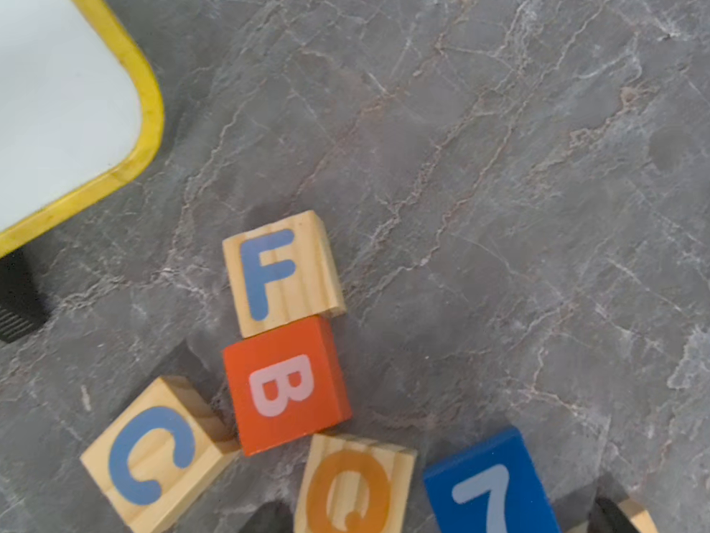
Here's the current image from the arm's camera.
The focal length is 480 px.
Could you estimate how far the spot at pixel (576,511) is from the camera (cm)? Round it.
13 cm
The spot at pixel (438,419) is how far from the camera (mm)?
144 mm
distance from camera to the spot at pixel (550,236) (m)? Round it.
0.15 m
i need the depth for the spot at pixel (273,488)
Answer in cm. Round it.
15 cm
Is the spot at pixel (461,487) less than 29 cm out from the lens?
Yes
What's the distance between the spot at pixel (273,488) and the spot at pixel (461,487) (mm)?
59 mm
